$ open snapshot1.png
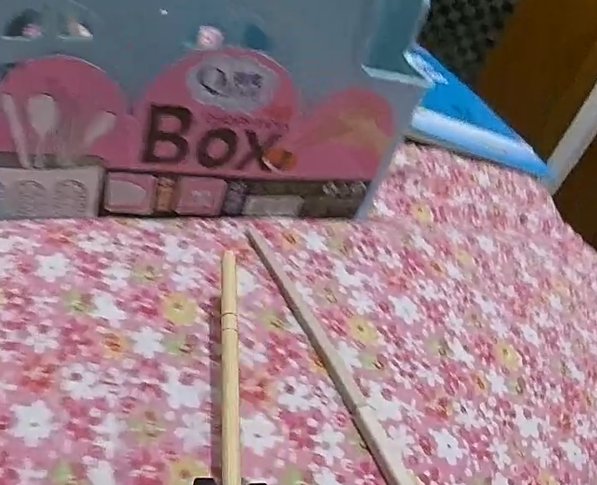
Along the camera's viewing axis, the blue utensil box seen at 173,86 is 17.0cm out.
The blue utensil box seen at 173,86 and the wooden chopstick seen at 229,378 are 10.1cm apart.
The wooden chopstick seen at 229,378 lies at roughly 14.9cm from the camera.
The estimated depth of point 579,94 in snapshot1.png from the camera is 133.3cm.
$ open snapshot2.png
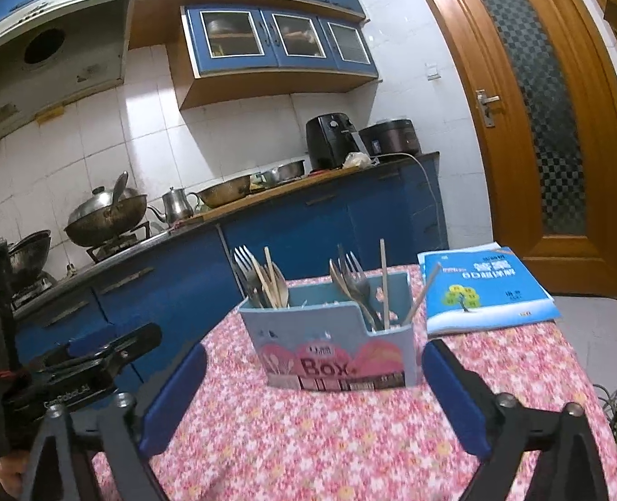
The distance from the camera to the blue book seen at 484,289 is 36.6cm.
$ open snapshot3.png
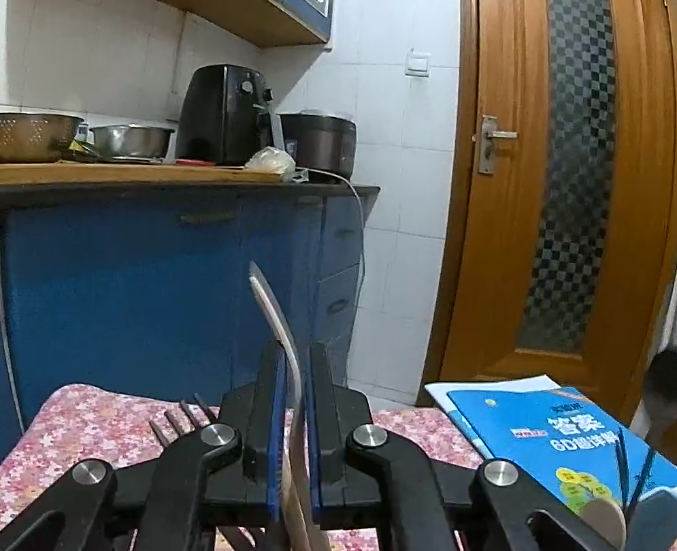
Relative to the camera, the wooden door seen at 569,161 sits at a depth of 115.2cm.
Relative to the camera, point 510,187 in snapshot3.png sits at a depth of 119.8cm.
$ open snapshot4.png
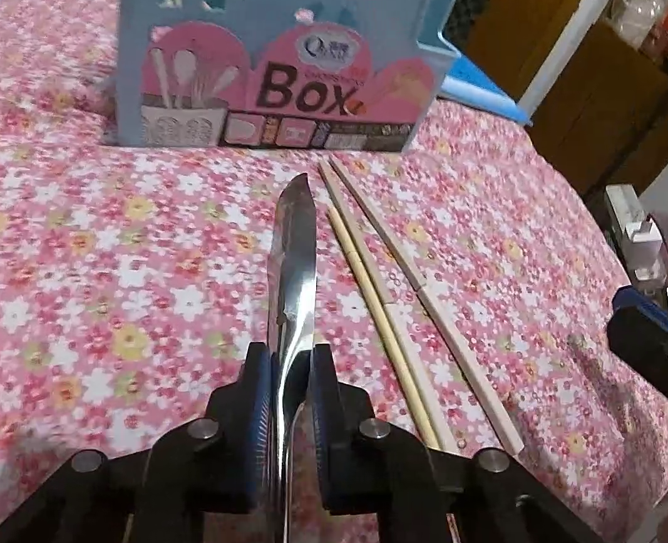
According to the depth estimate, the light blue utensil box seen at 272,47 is 15.1cm from the camera.
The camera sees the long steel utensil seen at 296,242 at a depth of 14.2cm.
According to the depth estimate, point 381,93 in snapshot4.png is 19.5cm from the camera.
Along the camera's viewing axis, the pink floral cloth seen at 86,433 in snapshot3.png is 28.6cm out.
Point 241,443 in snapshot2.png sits 23.7cm from the camera.
